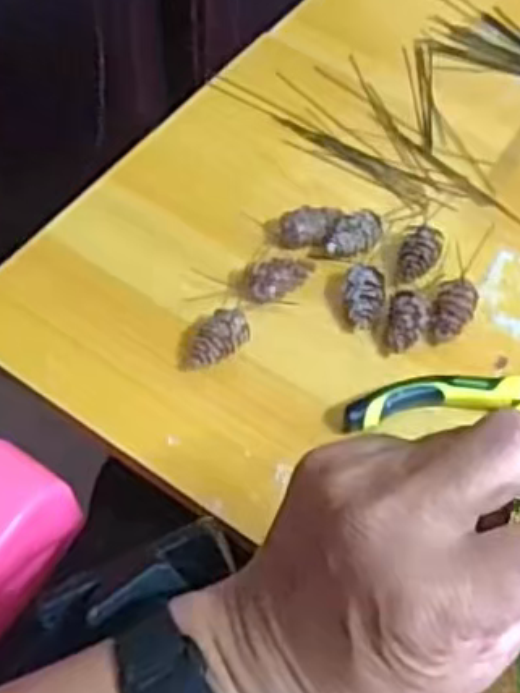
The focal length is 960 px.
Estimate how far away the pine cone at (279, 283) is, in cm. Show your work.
Endpoints: (245, 281), (313, 271)
Physical span ~ 3.7 cm
Apparent span = sqrt((313 - 245)**2 + (281 - 271)**2) = 69 px
Distance from the camera = focal length * physical span / apparent span = 960 * 3.7 / 69 = 51.5 cm
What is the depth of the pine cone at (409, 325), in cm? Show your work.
Endpoints: (411, 289), (401, 353)
Physical span ~ 3.4 cm
Apparent span = sqrt((411 - 401)**2 + (353 - 289)**2) = 65 px
Distance from the camera = focal length * physical span / apparent span = 960 * 3.4 / 65 = 50.2 cm
